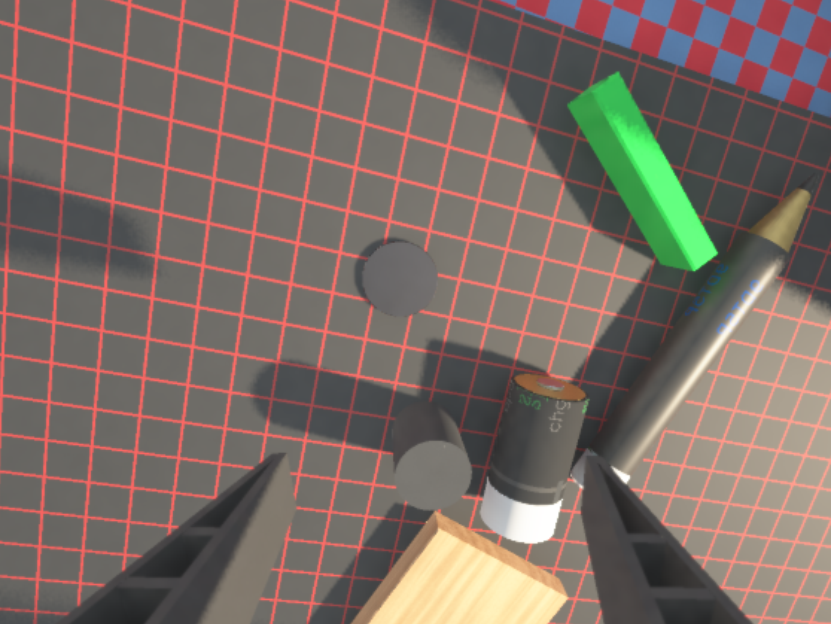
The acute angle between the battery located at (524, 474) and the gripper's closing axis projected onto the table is 78 deg.
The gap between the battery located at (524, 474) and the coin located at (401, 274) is 36 mm.
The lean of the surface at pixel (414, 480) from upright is 90 deg.
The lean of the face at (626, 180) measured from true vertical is 0 deg.
